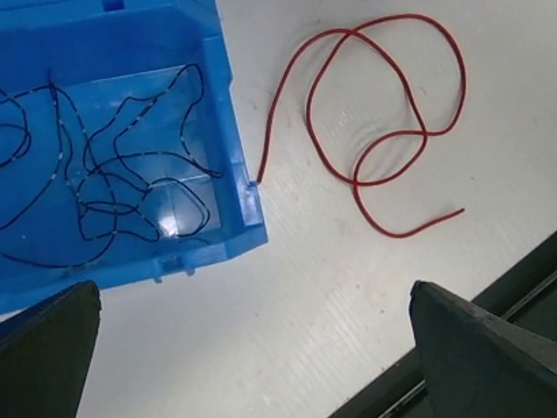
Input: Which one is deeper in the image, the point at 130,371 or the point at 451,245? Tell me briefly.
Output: the point at 451,245
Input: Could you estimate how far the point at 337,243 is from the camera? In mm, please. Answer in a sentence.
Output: I'd say 422 mm.
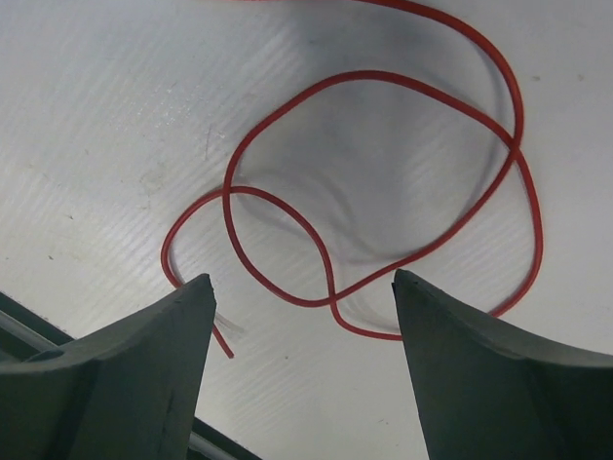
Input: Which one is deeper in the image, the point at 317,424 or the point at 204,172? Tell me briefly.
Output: the point at 317,424
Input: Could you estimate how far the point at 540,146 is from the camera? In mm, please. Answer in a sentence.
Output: I'd say 157 mm.
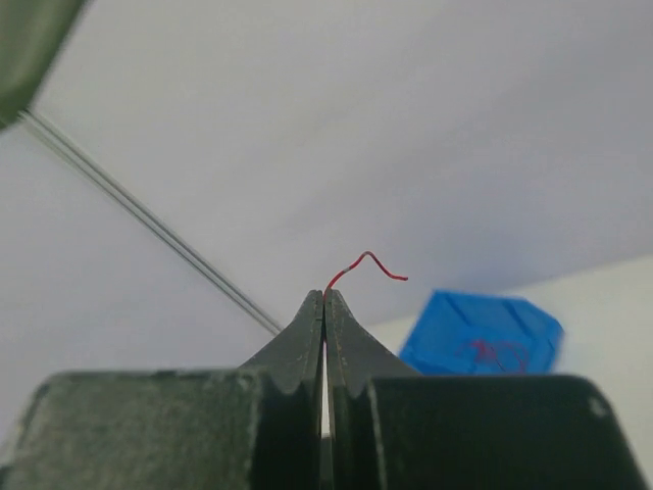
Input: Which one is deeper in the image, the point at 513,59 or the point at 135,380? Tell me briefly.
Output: the point at 513,59
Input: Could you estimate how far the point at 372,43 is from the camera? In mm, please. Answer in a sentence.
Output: I'd say 605 mm.
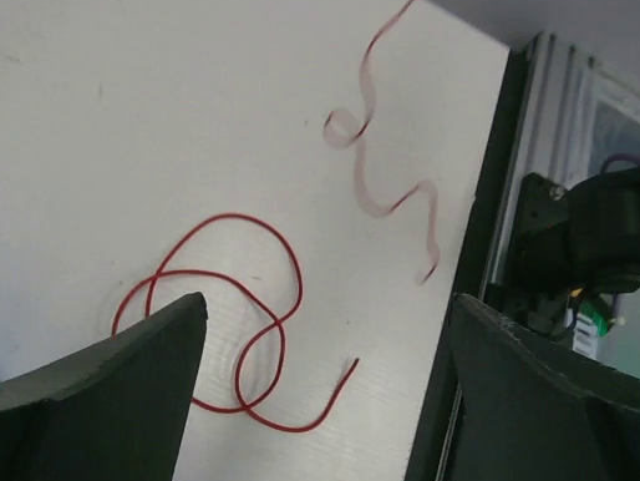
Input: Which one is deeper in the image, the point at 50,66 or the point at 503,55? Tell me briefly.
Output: the point at 503,55
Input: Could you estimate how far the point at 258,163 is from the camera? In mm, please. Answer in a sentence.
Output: I'd say 426 mm.
